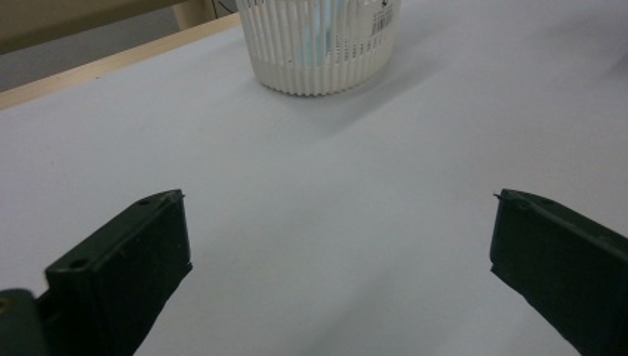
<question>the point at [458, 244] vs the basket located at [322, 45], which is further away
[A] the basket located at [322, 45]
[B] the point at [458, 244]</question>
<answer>[A]</answer>
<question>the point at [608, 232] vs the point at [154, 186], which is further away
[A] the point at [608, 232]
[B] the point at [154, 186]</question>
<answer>[B]</answer>
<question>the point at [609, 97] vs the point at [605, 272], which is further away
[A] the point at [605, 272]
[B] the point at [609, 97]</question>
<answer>[B]</answer>
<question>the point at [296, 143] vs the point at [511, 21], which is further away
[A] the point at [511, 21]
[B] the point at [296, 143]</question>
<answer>[A]</answer>
